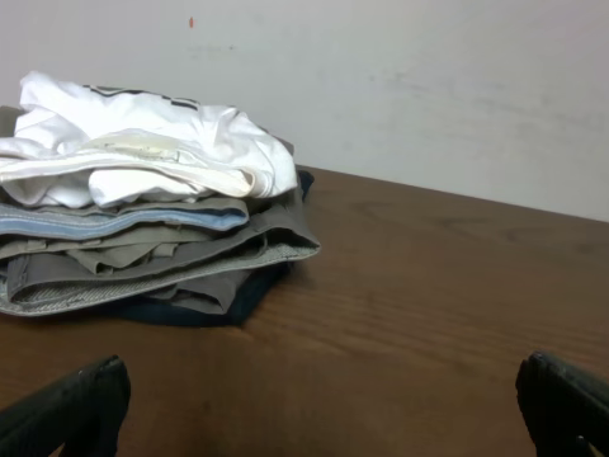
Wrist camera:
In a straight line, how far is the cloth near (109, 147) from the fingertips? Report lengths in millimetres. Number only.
282
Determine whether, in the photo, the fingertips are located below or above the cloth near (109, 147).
below
